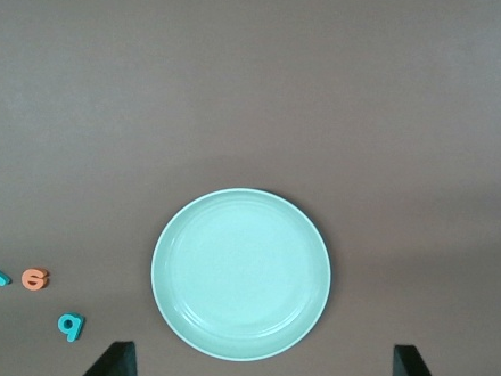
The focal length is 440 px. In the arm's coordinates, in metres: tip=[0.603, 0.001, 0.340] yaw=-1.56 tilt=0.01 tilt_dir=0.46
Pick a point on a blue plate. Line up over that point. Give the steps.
Blue plate: pixel (240, 271)
Where the gripper would land: (286, 216)
Offset right in the image ≈ -0.055 m
Offset up in the image ≈ -0.064 m
Image right, in the arm's axes = (cos(yaw), sin(yaw)) = (cos(-1.56), sin(-1.56)) = (0.011, -1.000)
Image up, in the arm's axes = (-sin(yaw), cos(yaw)) = (1.000, 0.011)
Move = offset right × image right + offset up × image up = -0.055 × (0.011, -1.000) + (-0.064) × (1.000, 0.011) = (-0.065, 0.054) m
New position = tip + move = (0.603, 0.001) + (-0.065, 0.054) = (0.538, 0.055) m
Length of the move = √((-0.065)² + 0.054²) = 0.085 m
Lined up before the move (within 0.02 m)? 0.085 ≥ 0.02, so no
